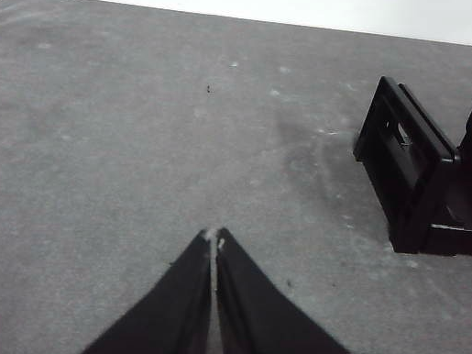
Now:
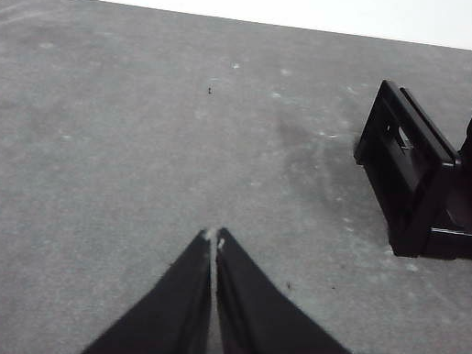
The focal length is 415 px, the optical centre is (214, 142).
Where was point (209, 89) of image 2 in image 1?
[208, 87]
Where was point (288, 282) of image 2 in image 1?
[288, 280]
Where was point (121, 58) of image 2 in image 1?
[119, 57]
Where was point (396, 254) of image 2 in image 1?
[396, 251]
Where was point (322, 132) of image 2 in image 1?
[321, 129]
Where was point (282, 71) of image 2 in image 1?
[281, 68]
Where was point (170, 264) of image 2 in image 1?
[170, 263]
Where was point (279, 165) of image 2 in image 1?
[278, 163]
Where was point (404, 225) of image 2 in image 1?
[404, 221]
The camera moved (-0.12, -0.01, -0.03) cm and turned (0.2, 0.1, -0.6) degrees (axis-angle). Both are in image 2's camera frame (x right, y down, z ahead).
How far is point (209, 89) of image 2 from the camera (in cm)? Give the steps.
Match in image 1: (208, 87)
Lens distortion: small
Corrected for the turn = (208, 87) rotated by (-0.2, -0.1, 0.6) degrees = (208, 88)
Shift in x = 208 - 209 = -1 px, too small to triangulate
Estimated depth: about 47.7 cm
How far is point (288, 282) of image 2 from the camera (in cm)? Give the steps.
Match in image 1: (288, 280)
Lens distortion: small
Corrected for the turn = (288, 280) rotated by (-0.2, -0.1, 0.6) degrees = (286, 282)
Shift in x = 286 - 288 = -2 px, too small to triangulate
Estimated depth: about 26.0 cm
